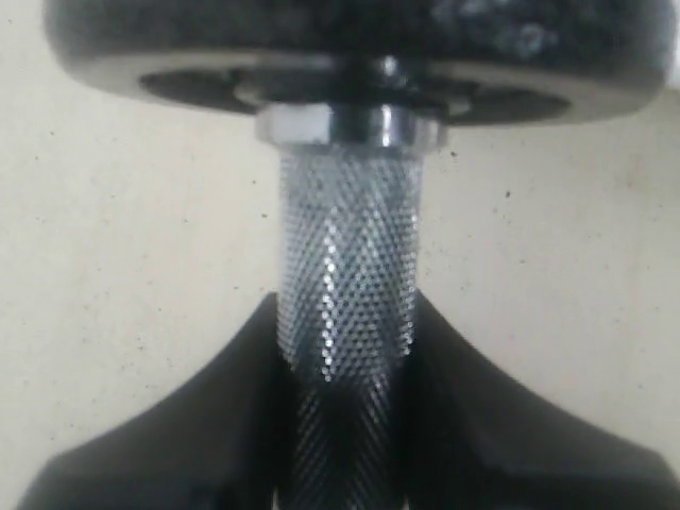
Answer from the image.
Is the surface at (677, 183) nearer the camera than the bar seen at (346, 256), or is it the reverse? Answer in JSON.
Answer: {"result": "bar seen at (346, 256)"}
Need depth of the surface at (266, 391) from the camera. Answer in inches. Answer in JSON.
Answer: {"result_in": 3.2}
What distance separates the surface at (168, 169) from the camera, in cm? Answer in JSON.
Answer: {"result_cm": 19.6}
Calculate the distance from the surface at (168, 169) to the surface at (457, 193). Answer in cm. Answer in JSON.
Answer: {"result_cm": 10.6}
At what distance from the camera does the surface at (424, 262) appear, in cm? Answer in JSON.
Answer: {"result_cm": 16.7}
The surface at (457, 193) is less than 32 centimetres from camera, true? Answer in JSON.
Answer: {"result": true}
